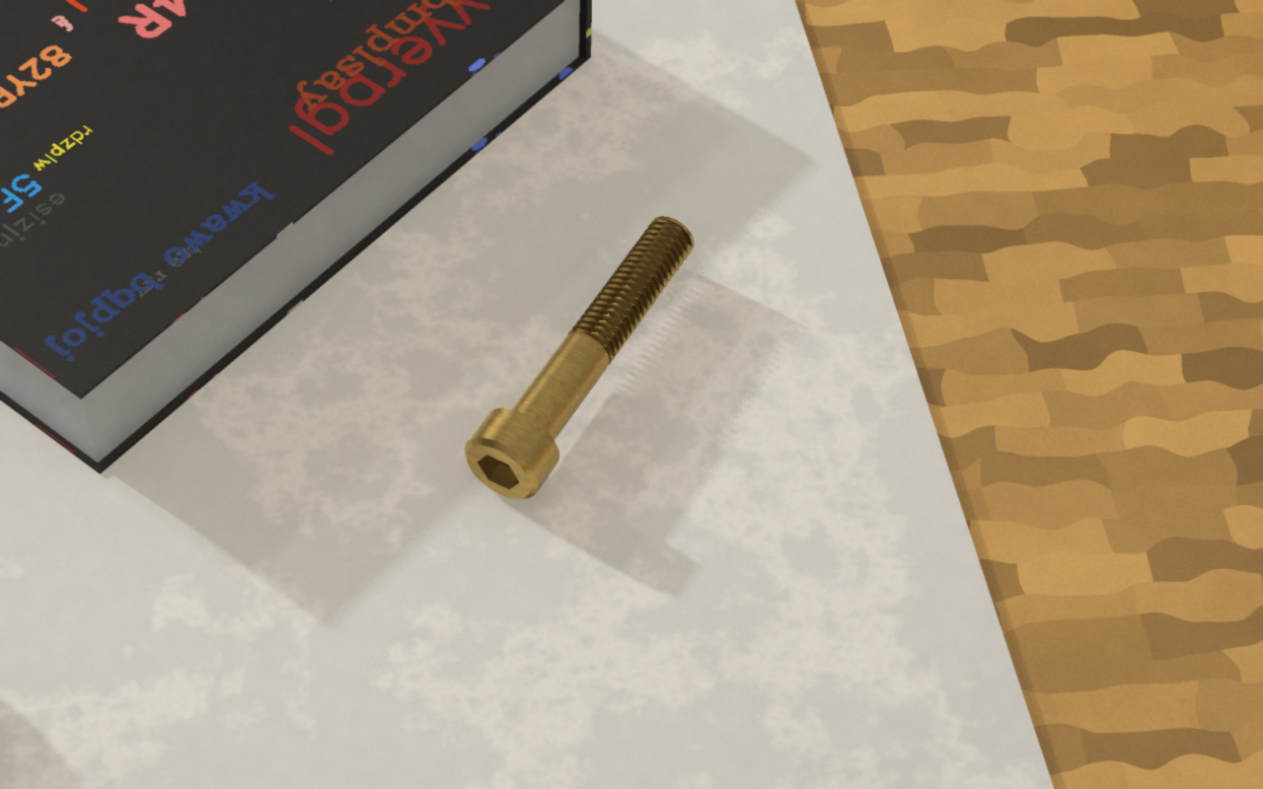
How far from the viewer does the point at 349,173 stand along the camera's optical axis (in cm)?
54.2

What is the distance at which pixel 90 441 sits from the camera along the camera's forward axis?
519 millimetres

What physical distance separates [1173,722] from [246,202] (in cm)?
23.2

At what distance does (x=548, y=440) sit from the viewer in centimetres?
51.4

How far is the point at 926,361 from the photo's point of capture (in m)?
0.55

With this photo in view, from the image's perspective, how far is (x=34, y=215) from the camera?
1.744 feet

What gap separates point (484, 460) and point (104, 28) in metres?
0.15

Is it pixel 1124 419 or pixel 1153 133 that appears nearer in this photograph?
pixel 1124 419

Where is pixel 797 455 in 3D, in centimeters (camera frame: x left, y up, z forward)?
(-3.7, -1.4, 53.2)

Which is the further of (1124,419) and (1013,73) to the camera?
(1013,73)

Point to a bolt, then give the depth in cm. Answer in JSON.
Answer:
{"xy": [575, 367], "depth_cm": 52.7}

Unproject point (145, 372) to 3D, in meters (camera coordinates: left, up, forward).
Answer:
(0.106, 0.005, 0.520)

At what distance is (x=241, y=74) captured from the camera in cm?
56.0

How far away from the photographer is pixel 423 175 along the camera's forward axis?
0.57m

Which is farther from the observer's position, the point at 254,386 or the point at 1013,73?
the point at 1013,73

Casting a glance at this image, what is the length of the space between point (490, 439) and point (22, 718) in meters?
0.11

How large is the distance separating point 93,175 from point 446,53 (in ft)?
0.29

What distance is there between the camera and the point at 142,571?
1.667 ft
